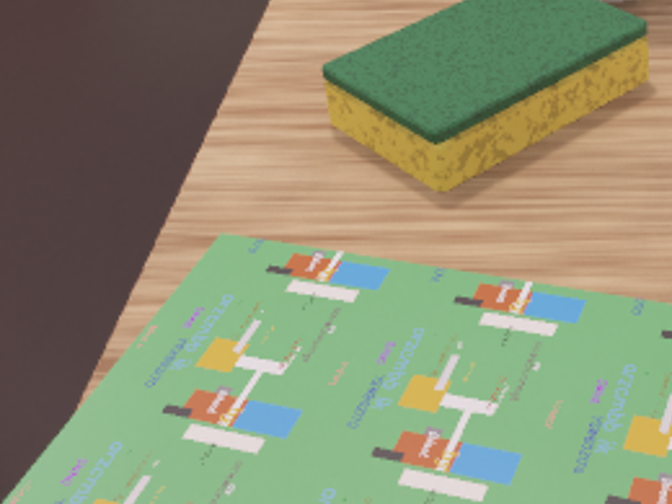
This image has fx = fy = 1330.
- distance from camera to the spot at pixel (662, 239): 44.9 cm
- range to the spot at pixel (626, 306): 38.5 cm
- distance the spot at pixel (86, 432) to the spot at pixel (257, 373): 4.8 cm
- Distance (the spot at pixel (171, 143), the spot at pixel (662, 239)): 146.2 cm
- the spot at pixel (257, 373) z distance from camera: 38.6 cm
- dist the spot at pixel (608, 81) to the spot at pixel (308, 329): 18.5 cm
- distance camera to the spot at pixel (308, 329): 39.8 cm
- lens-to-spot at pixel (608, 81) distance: 51.3 cm
